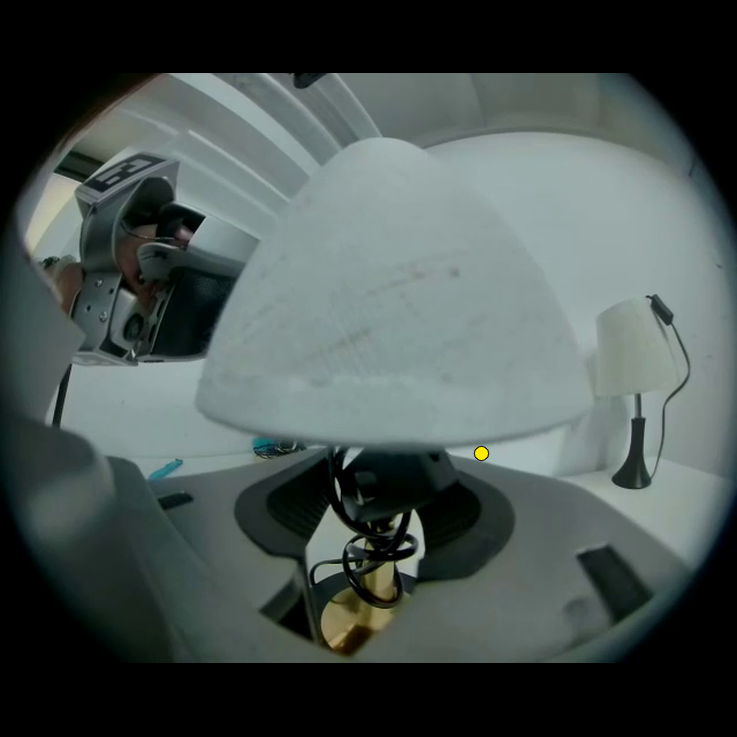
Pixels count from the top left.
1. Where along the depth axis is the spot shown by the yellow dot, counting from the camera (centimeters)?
37.5 centimetres.
